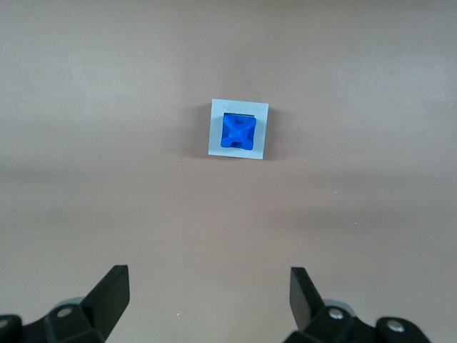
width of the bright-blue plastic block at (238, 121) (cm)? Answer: approximately 8.9 centimetres
